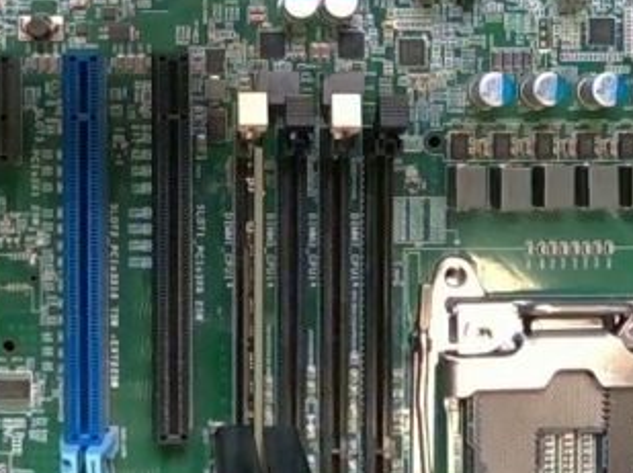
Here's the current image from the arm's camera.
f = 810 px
As far as I can tell, the spot at pixel [537, 320] is 205 mm from the camera.
The camera depth at the spot at pixel [64, 361] is 187 mm.
In this image, the depth of the spot at pixel [212, 101] is roughly 190 mm.
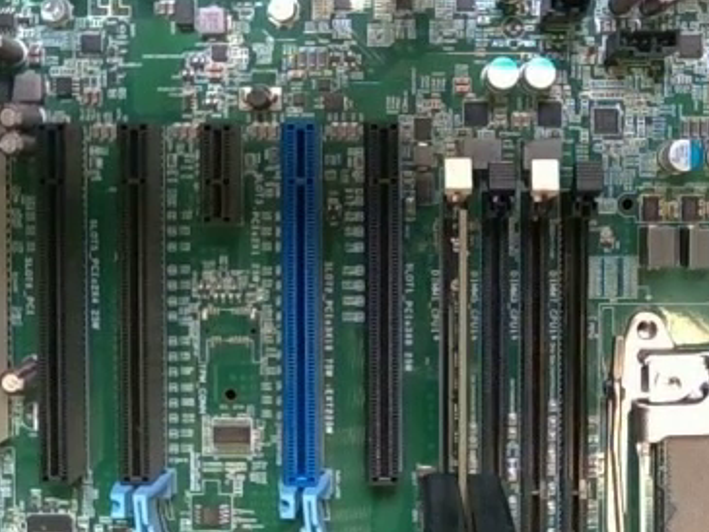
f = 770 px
As far as I can tell, the spot at pixel [529, 142] is 193 mm from the camera.
The camera depth at the spot at pixel [138, 336] is 200 mm.
In this image, the depth of the spot at pixel [41, 136] is roughly 193 mm.
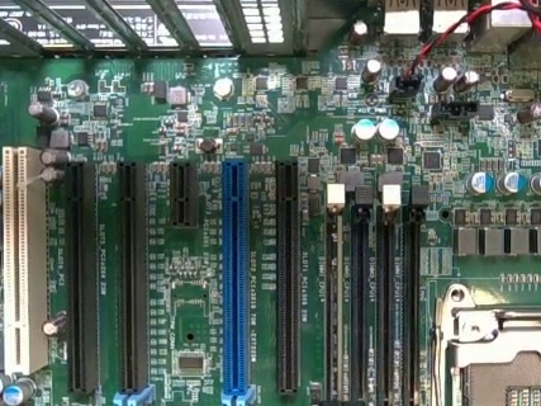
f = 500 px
As far as I can tell, the spot at pixel [381, 324] is 194 mm from the camera.
The camera depth at the spot at pixel [19, 393] is 197 mm.
In this image, the depth of the spot at pixel [231, 385] is roughly 190 mm.
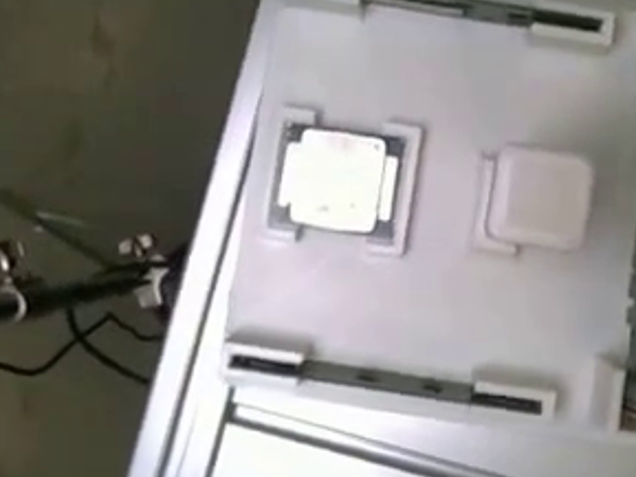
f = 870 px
As far as I can tell, the spot at pixel [174, 438] is 417 mm from the camera.
The camera depth at the spot at pixel [388, 273] is 391 mm.
In this image, the depth of the spot at pixel [458, 86] is roughly 387 mm.
